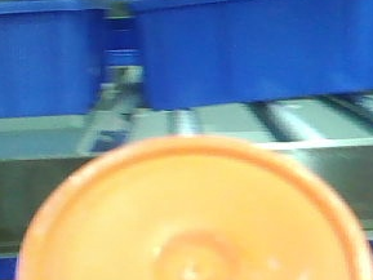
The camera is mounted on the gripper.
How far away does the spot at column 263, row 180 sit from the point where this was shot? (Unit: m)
0.094 meters.
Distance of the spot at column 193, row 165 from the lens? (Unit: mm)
97 millimeters.
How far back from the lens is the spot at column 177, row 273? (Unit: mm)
87 millimeters.
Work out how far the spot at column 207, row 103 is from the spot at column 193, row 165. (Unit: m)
0.874 meters.
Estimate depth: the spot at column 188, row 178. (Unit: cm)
9.6 centimeters.
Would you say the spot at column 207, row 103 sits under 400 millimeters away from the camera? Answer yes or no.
No.
